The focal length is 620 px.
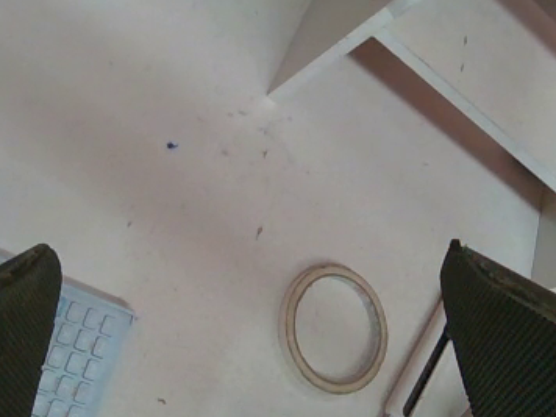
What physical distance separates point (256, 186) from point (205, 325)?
0.364 ft

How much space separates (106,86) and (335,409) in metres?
0.277

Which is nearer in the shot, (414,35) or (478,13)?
(414,35)

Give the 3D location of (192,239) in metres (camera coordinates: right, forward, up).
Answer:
(-0.058, 0.416, -0.021)

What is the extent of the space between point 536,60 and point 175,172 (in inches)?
11.50

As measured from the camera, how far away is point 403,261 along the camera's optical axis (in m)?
0.517

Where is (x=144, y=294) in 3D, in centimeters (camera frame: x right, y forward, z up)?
(-8.5, 38.8, -5.4)

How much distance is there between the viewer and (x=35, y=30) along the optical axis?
0.392 m

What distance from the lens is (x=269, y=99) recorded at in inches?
19.09

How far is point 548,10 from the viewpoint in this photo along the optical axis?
749 mm

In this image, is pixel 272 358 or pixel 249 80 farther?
pixel 249 80

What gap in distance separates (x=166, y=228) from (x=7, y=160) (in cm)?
10.8

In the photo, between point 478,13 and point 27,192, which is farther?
point 478,13

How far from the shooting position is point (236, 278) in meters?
0.426

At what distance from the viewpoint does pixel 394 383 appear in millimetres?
479

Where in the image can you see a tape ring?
(335, 325)

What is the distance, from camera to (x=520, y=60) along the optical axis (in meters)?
0.466

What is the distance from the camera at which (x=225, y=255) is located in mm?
427
